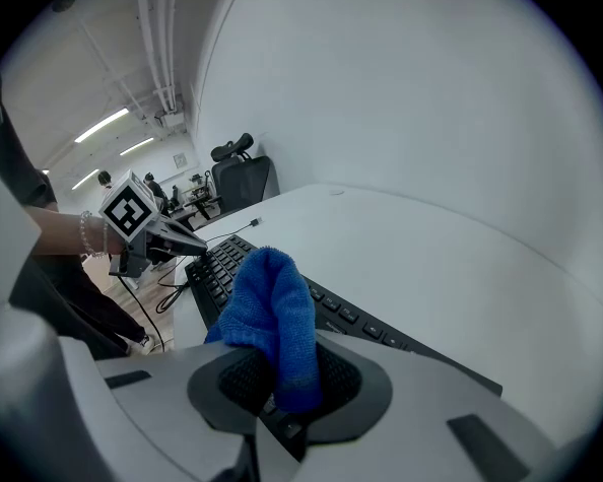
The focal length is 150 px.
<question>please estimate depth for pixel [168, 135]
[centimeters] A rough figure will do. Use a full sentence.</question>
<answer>In camera coordinates, pixel [168, 135] has a depth of 315 centimeters.</answer>
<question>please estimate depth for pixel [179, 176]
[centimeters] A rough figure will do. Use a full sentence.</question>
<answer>In camera coordinates, pixel [179, 176] has a depth of 369 centimeters.</answer>
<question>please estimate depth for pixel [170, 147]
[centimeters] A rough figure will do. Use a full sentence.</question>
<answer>In camera coordinates, pixel [170, 147] has a depth of 336 centimeters.</answer>
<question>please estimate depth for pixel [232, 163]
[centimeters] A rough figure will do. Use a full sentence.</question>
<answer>In camera coordinates, pixel [232, 163] has a depth of 116 centimeters.</answer>
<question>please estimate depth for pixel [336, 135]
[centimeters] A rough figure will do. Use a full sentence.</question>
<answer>In camera coordinates, pixel [336, 135] has a depth of 49 centimeters.</answer>
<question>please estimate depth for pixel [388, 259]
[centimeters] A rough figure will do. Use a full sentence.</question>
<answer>In camera coordinates, pixel [388, 259] has a depth of 21 centimeters.</answer>
